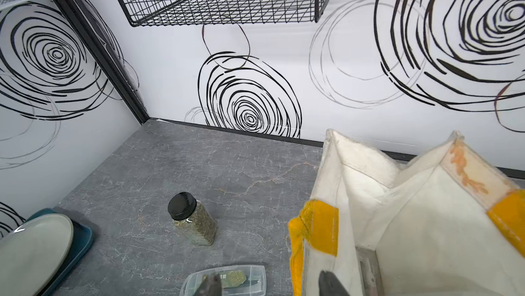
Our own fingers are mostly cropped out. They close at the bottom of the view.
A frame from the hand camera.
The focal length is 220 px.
I need to know whether the yellow handle at (319, 231) is less than 17 cm from the hand's fingertips. Format: JSON
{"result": true}

